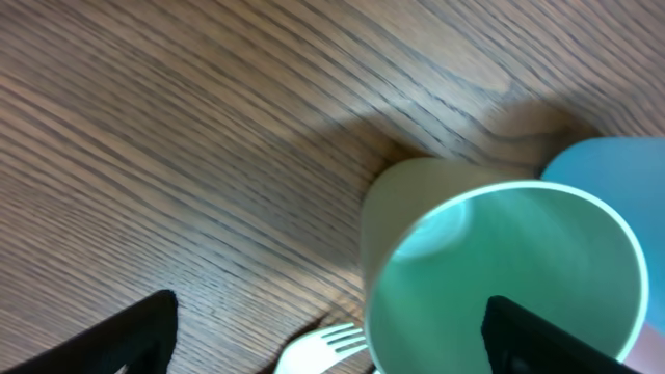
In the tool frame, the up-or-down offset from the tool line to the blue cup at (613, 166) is twenty-two millimetres up.
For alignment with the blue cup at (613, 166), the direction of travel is right.
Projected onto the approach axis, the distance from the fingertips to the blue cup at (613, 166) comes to fifty-two millimetres.
